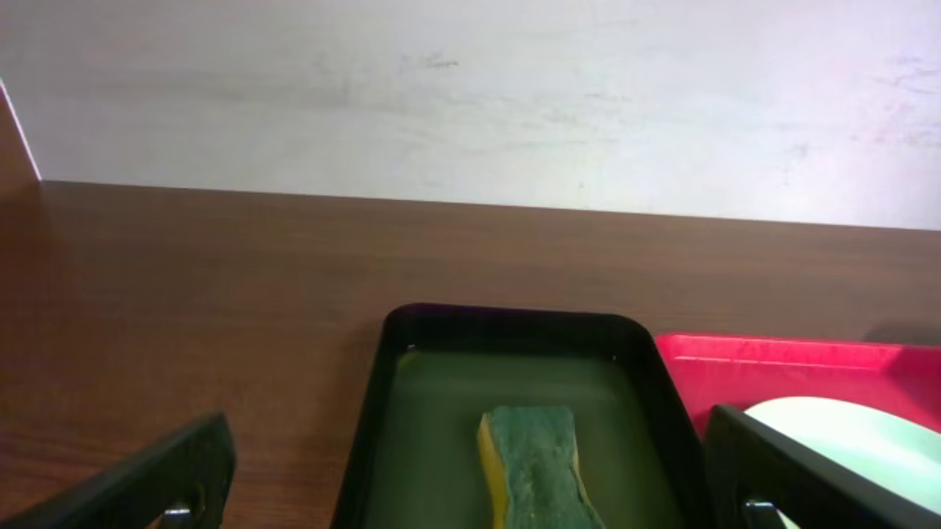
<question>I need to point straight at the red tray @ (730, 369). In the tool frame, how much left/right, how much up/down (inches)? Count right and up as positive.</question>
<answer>[+7.9, -6.4]</answer>
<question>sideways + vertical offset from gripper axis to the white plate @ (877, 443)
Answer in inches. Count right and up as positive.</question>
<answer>[+10.3, -6.5]</answer>
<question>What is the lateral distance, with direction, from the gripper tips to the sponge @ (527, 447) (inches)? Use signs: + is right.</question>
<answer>+1.2</answer>
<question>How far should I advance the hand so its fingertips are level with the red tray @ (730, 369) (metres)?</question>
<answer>0.225</answer>
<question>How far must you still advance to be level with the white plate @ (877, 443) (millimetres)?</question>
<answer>153</answer>
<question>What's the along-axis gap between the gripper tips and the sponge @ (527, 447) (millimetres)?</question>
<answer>120</answer>
